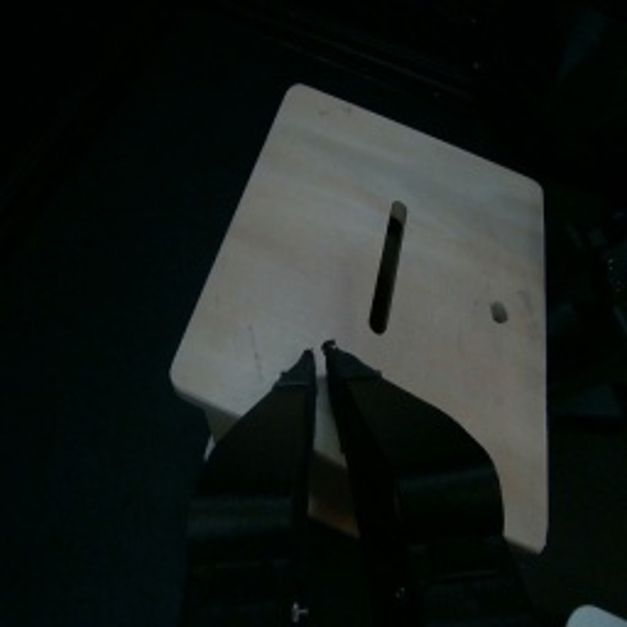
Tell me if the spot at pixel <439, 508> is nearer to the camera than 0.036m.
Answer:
no
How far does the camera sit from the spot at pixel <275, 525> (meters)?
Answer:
0.070m
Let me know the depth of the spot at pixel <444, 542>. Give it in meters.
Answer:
0.071m
